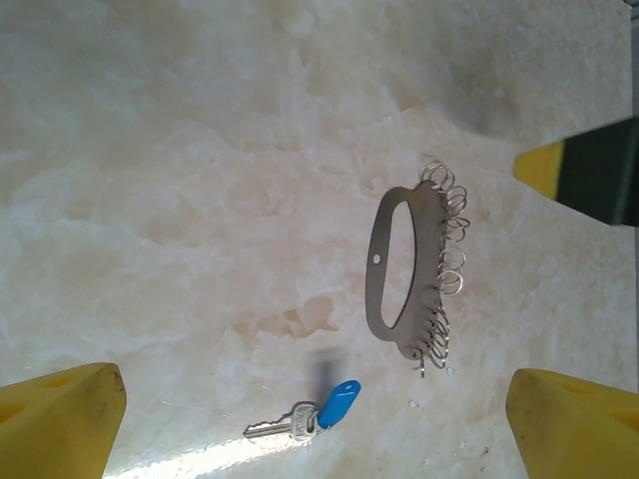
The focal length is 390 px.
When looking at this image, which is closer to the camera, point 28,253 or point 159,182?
point 28,253

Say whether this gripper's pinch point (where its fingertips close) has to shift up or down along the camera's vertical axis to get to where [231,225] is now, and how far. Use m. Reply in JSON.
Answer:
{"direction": "up", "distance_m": 0.045}

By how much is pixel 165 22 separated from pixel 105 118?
0.223ft

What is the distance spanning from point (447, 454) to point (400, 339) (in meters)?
0.124

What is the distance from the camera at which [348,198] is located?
0.294 m

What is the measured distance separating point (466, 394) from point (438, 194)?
188mm

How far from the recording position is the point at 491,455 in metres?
0.383

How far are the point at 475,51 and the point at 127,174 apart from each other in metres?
0.348

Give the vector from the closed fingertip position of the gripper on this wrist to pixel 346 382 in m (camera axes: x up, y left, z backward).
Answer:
(-0.059, -0.022, -0.167)

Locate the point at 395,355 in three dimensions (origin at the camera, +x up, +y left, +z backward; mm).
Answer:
(-91, -67, -316)

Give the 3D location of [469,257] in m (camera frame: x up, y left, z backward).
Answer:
(-0.014, -0.148, -0.371)

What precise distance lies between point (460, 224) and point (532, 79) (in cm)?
21.6

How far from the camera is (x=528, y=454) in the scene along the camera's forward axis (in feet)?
0.286

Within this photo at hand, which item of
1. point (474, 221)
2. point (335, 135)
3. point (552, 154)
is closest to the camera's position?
point (552, 154)

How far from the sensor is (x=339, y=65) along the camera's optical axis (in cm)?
29.2

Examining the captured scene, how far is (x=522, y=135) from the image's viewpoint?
1.400 feet

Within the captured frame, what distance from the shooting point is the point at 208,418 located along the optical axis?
0.232 metres

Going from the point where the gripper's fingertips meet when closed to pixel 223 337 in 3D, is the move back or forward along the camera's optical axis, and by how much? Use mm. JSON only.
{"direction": "forward", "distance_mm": 145}

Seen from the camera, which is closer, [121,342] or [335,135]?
[121,342]

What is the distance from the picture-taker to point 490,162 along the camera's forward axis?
0.394 m

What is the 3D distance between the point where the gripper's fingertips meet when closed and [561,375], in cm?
5.5

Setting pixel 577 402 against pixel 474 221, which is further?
pixel 474 221

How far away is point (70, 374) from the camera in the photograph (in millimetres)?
85

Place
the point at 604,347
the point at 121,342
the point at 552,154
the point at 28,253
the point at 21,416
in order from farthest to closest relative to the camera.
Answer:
the point at 604,347
the point at 552,154
the point at 121,342
the point at 28,253
the point at 21,416

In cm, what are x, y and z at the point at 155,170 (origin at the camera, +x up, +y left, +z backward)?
(4.1, 8.8, -21.9)

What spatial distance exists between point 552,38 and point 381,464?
20.08 inches

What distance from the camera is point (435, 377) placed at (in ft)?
1.121
